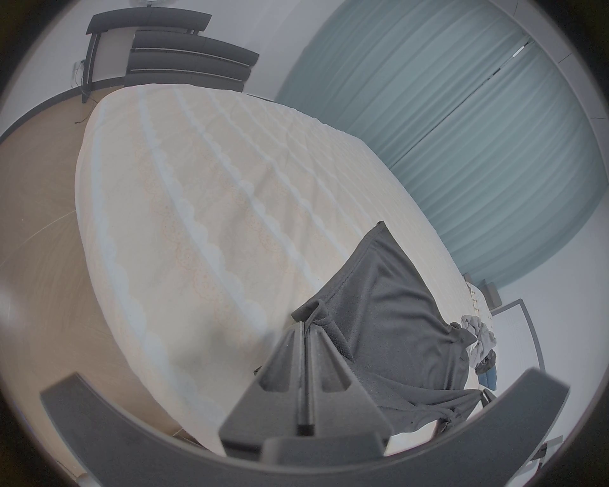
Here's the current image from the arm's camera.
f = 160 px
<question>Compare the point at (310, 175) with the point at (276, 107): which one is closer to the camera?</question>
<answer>The point at (310, 175).</answer>
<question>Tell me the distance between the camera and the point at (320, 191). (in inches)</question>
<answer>11.3 inches.</answer>
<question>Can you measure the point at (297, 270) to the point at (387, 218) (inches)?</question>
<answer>14.2 inches.</answer>
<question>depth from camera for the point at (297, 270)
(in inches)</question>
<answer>6.9 inches.</answer>
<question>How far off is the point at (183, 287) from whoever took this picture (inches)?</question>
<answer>4.2 inches.</answer>
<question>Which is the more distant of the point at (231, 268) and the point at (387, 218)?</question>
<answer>The point at (387, 218).</answer>
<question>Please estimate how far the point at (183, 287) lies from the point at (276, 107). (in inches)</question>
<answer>22.7 inches.</answer>
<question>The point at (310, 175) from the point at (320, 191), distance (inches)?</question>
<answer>1.6 inches.</answer>
